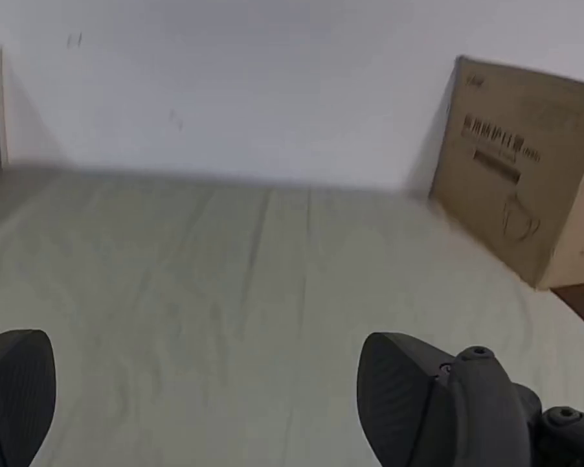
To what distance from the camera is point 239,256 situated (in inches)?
29.83

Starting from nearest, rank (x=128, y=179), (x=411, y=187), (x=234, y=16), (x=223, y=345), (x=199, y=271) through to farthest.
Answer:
(x=223, y=345) < (x=199, y=271) < (x=234, y=16) < (x=128, y=179) < (x=411, y=187)

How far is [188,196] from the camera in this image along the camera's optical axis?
973 millimetres

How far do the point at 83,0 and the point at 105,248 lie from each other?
2.436ft

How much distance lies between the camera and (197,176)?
3.688ft

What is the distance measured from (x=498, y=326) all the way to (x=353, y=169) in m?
0.72

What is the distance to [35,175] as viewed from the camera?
0.91 m

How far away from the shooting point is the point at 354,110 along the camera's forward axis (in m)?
1.13

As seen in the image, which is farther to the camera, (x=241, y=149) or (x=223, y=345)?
(x=241, y=149)

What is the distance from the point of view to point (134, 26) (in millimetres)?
865

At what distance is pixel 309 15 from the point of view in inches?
37.58

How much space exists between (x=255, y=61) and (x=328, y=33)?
24.1 centimetres

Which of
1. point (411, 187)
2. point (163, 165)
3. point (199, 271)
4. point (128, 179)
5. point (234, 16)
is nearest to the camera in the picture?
point (199, 271)

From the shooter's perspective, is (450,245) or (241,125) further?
(241,125)

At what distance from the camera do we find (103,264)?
2.064 ft

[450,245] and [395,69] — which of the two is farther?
[395,69]

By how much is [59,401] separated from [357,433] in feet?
1.23

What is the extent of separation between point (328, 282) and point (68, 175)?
0.81m

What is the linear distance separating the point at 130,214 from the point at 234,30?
1.972 feet

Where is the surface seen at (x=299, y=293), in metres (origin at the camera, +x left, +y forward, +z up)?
(-0.016, 0.681, -0.111)

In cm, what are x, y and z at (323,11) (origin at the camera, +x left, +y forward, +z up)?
(-12.0, 95.6, 64.2)

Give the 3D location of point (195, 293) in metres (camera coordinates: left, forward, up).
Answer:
(0.164, 0.623, -0.107)

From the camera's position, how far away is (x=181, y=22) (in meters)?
0.89
